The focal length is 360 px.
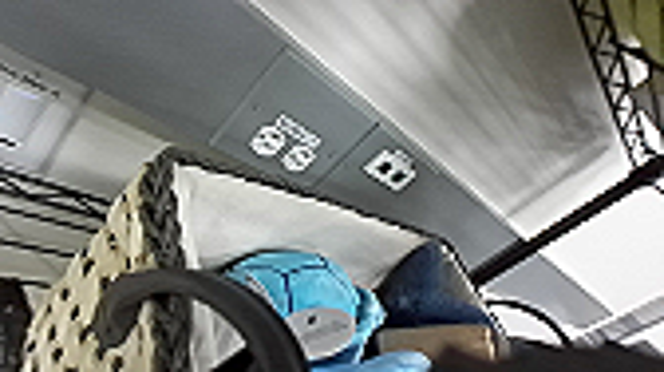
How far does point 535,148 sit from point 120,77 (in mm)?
545

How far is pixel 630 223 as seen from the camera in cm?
78.1

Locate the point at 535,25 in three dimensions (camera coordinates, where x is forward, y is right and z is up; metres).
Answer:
(0.389, 0.230, 0.188)

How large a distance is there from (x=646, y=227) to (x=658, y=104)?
1.931 ft

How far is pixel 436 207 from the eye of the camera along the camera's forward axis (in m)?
0.506

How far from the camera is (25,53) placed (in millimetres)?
245

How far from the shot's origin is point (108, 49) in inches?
10.05

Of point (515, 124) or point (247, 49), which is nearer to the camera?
point (247, 49)

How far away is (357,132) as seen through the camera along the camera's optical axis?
1.217 feet

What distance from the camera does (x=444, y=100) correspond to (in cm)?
43.0

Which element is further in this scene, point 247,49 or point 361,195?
point 361,195

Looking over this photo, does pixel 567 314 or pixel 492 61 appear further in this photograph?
pixel 567 314

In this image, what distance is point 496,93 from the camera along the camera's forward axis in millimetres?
442

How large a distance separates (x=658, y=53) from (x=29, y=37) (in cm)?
49.6

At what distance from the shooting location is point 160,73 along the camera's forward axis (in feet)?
0.906

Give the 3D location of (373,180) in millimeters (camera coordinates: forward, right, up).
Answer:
(427, 55, 19)

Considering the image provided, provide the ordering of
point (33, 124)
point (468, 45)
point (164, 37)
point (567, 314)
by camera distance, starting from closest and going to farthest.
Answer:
1. point (164, 37)
2. point (33, 124)
3. point (468, 45)
4. point (567, 314)

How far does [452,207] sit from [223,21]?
392 millimetres

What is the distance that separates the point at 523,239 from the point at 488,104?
31.5cm

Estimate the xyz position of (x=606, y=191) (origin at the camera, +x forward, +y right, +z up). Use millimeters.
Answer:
(573, 454, 7)

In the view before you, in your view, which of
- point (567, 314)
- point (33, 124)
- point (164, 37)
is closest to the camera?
point (164, 37)

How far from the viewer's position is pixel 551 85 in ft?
1.494

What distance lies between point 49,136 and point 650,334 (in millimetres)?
2488
